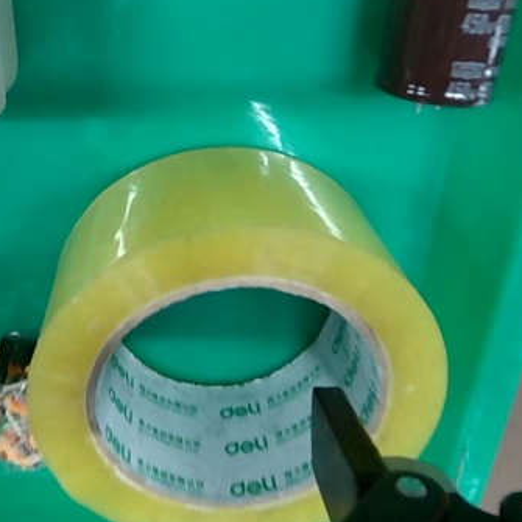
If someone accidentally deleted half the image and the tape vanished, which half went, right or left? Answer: Left.
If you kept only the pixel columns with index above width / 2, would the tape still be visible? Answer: No.
